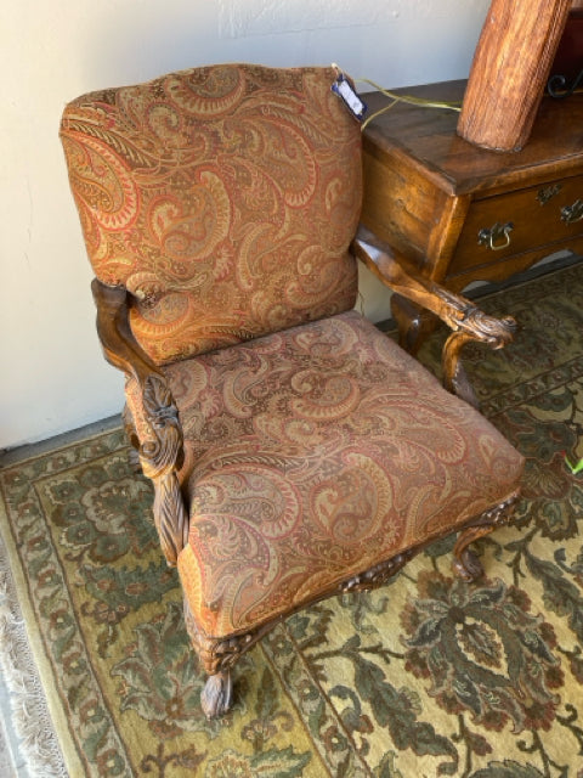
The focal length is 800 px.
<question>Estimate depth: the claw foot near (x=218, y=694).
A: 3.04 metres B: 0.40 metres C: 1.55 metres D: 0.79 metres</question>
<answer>C</answer>
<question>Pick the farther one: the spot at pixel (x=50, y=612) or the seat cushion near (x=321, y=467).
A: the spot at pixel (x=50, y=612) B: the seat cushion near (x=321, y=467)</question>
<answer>A</answer>
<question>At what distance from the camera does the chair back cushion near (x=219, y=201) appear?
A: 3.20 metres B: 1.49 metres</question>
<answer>B</answer>
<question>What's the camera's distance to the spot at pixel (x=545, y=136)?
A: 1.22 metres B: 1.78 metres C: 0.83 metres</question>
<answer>B</answer>
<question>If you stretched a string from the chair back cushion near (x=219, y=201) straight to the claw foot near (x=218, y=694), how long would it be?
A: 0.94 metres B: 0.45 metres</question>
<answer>A</answer>
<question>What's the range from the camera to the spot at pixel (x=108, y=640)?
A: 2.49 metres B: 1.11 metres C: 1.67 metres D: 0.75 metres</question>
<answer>C</answer>
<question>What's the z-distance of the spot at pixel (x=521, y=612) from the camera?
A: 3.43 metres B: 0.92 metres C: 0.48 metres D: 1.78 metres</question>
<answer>D</answer>
